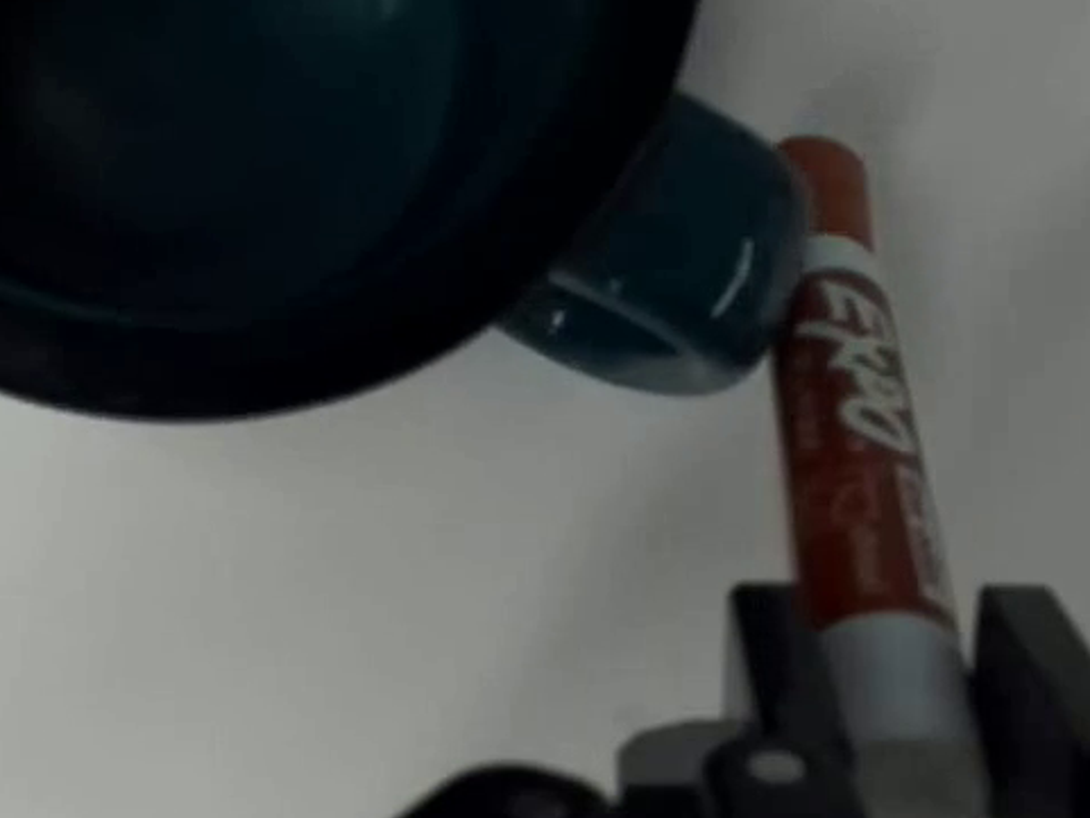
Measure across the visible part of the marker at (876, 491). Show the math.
Real size ≈ 1.6 cm
Edge pixels: (788, 509), (928, 481)
Size in the image = √((928 − 788)² + (509 − 481)²) = 143 px
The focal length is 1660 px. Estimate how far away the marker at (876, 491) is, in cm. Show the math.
Distance from the camera = focal length × real size ÷ size in the image = 1660 × 1.6 ÷ 143 = 18.6 cm
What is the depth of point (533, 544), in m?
0.27
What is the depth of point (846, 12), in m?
0.27
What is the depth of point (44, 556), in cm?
24.7
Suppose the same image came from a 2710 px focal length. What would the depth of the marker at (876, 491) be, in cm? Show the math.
Distance from the camera = focal length × real size ÷ size in the image = 2710 × 1.6 ÷ 143 = 30.3 cm
